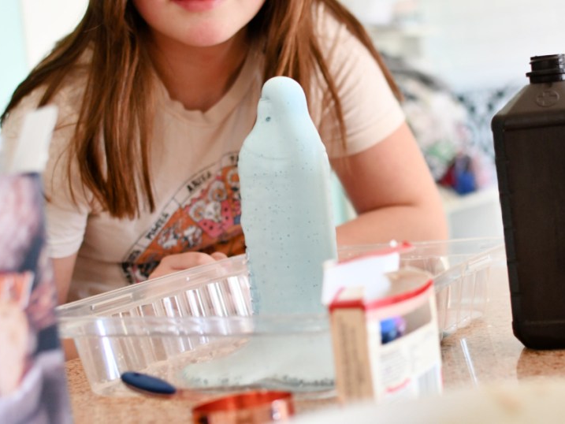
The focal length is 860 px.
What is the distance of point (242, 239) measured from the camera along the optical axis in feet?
4.49

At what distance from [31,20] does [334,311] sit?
1.97m

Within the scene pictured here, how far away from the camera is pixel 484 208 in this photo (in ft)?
12.1

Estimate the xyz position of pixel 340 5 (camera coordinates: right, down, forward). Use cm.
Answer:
(10, -36, 149)

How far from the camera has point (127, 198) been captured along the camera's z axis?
1280mm

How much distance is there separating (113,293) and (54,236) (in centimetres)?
43

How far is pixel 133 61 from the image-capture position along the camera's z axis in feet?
4.12

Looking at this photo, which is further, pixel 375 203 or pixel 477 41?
pixel 477 41

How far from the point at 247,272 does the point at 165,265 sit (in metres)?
0.16

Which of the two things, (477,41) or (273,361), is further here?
(477,41)

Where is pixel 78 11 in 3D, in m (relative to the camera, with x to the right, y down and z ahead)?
(-0.57, -0.56, 2.43)

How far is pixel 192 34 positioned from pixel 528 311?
0.65 m

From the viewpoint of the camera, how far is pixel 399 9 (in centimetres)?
374

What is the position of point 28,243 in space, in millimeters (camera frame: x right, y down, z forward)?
(-144, 18, 495)

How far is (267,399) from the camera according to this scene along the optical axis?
53 centimetres

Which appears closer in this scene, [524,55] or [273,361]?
[273,361]

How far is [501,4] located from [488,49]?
0.68 feet

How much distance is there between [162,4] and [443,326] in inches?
24.2

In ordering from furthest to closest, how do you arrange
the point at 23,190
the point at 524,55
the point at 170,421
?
the point at 524,55, the point at 170,421, the point at 23,190

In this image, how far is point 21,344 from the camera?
1.61 feet

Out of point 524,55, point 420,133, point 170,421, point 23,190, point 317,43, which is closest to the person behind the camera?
point 23,190

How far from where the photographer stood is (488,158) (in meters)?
3.81

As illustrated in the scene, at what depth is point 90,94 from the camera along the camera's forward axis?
49.4 inches
